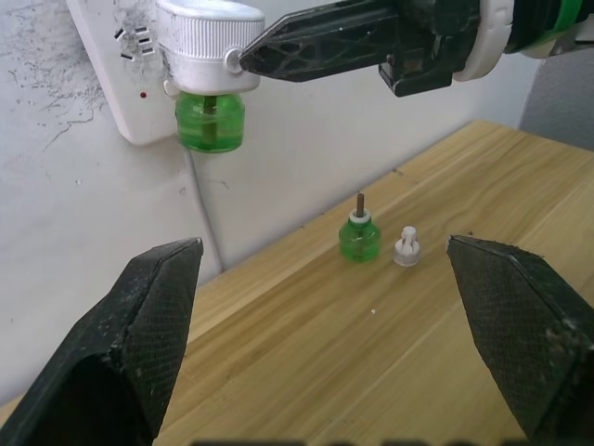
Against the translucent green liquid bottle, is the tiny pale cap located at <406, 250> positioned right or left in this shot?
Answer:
right
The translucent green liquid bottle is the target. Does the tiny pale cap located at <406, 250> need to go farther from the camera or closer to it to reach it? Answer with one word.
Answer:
closer
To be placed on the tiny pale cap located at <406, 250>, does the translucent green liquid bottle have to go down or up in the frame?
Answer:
down
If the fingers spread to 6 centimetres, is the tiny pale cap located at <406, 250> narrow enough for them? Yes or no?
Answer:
Yes.
